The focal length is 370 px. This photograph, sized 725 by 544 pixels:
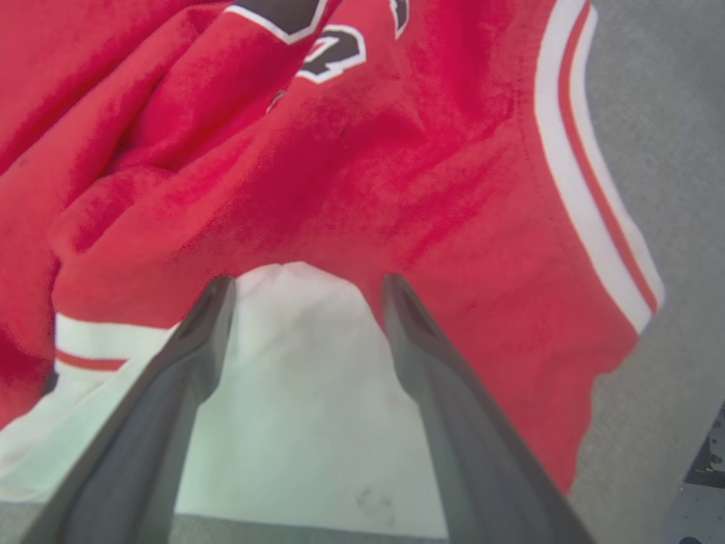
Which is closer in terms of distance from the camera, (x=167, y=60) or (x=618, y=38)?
(x=167, y=60)

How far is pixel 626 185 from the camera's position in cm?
15.2

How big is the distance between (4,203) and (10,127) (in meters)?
0.031

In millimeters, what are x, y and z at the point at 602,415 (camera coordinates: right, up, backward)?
(81, -49, -134)

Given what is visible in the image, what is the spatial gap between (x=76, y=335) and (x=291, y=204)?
71 mm

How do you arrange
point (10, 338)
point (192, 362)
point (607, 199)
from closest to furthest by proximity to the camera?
point (192, 362)
point (10, 338)
point (607, 199)

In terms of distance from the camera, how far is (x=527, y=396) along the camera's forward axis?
0.402 ft

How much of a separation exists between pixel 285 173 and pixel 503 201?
72 millimetres

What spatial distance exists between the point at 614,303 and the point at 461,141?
73mm

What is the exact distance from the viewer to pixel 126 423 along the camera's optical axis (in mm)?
60

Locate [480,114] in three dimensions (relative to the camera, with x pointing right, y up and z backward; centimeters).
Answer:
(4.3, 5.7, -13.7)

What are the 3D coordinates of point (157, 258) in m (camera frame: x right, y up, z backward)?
(-0.056, 0.004, -0.095)

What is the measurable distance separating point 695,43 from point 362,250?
19.4 centimetres

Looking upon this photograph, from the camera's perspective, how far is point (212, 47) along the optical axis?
111 mm

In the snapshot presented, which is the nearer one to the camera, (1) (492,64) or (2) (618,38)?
(1) (492,64)

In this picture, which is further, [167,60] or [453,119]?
[453,119]

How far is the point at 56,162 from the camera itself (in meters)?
0.100

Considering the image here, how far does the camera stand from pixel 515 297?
124mm

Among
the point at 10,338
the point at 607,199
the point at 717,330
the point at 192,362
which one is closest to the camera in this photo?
the point at 192,362

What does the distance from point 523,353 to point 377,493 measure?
6.2 cm

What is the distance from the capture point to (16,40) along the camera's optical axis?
10.5 cm

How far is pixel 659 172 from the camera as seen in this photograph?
0.513 feet

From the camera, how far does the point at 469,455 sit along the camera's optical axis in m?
0.064
